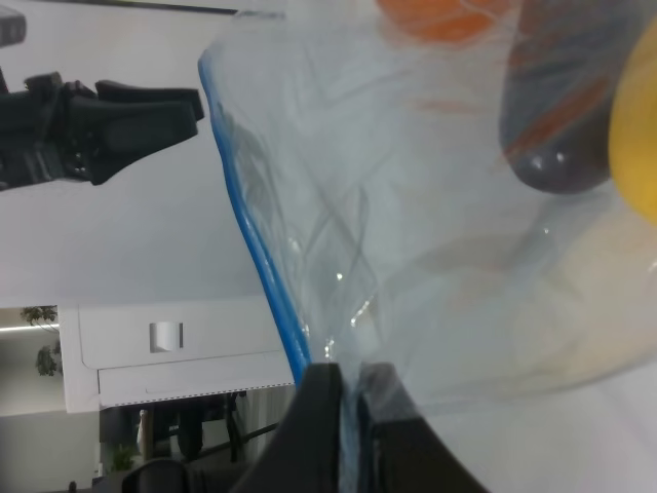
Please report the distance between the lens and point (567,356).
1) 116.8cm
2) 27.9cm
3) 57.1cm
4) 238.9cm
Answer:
2
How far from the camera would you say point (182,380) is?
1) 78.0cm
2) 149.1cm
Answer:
2
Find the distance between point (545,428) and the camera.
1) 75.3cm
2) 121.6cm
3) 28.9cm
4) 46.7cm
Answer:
3
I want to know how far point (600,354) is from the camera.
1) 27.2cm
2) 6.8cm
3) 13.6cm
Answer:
1
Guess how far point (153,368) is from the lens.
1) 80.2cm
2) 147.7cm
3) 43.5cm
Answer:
2
